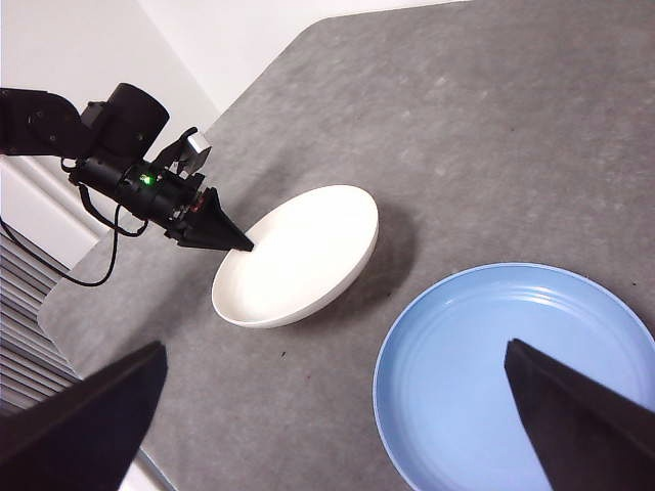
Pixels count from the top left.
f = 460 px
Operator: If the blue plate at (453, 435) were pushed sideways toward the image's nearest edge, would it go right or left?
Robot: right
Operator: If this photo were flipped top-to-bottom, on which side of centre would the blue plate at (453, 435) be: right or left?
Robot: right
